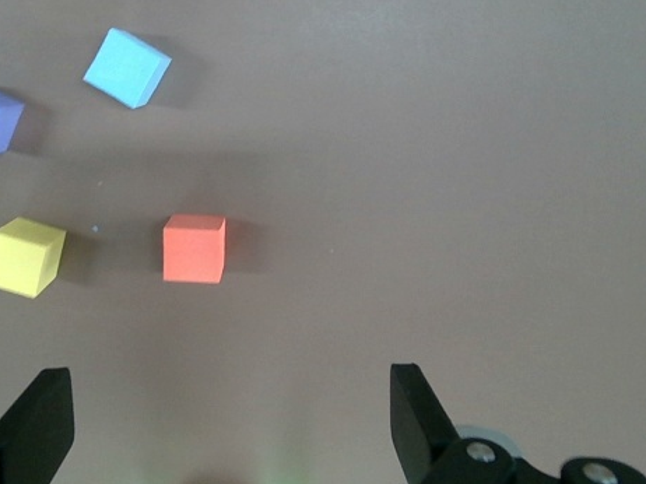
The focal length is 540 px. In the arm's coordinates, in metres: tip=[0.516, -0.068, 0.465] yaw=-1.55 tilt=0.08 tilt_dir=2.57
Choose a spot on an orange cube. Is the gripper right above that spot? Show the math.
Orange cube: pixel (193, 248)
Spot straight below the gripper: (272, 156)
Offset right in the image ≈ -0.085 m
Offset up in the image ≈ -0.092 m
Image right, in the arm's axes = (cos(yaw), sin(yaw)) = (cos(-1.55), sin(-1.55)) = (0.021, -1.000)
Image up, in the arm's axes = (-sin(yaw), cos(yaw)) = (1.000, 0.021)
Move = offset right · image right + offset up · image up = -0.085 · (0.021, -1.000) + (-0.092) · (1.000, 0.021) = (-0.094, 0.083) m
Target = tip + move = (0.516, -0.068) + (-0.094, 0.083) = (0.422, 0.015) m
Distance to move = √((-0.094)² + 0.083²) = 0.125 m
Lined up (within 0.02 m)? 0.125 ≥ 0.02, so no
